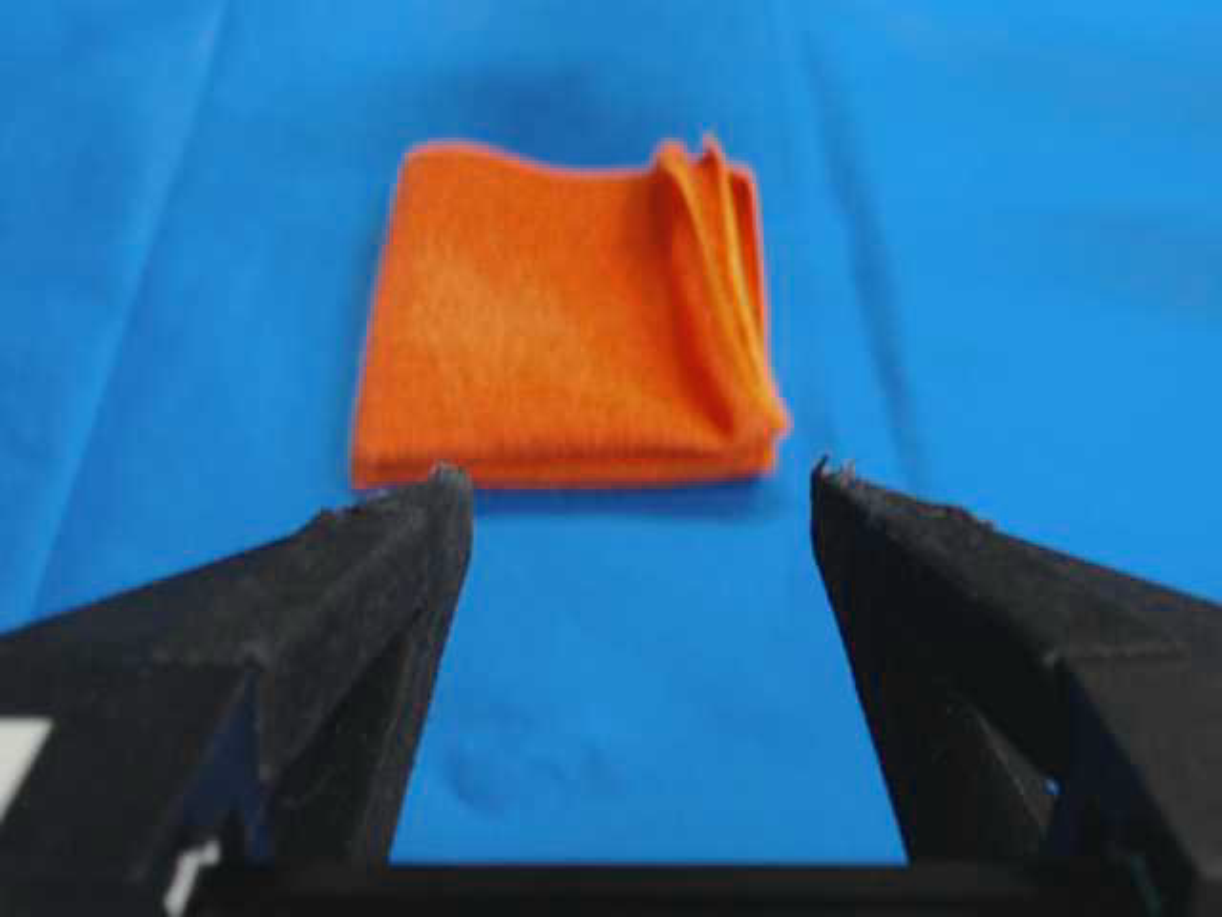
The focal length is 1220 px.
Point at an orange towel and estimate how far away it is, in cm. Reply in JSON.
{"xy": [569, 325], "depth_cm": 43.1}
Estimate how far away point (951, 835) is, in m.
0.119
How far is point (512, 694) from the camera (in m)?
0.362
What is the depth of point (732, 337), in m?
0.404
